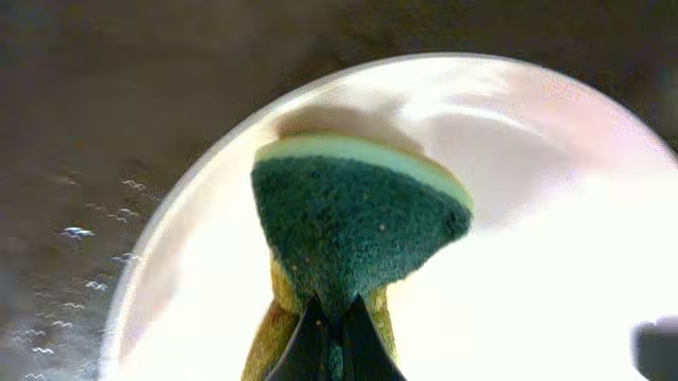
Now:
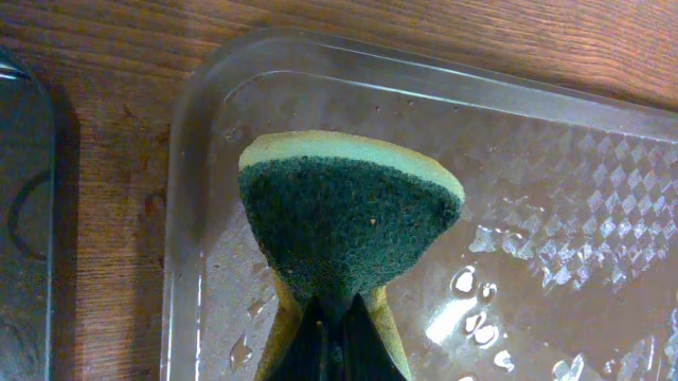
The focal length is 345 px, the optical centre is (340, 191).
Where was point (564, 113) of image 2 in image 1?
out of view
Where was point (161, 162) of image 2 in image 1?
out of view
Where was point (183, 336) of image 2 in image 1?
out of view
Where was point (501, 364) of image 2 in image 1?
out of view
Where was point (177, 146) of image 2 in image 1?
out of view
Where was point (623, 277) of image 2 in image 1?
out of view
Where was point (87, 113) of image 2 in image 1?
out of view
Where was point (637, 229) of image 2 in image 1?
out of view
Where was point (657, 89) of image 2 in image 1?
out of view
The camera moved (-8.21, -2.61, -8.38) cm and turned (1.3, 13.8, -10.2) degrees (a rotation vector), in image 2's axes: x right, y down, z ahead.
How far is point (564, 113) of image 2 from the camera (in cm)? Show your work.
Match in image 1: out of view, so can't triangulate
Estimated depth ~ 20.9 cm
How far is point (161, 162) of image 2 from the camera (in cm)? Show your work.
Match in image 1: out of view, so can't triangulate
Estimated depth ~ 14.4 cm
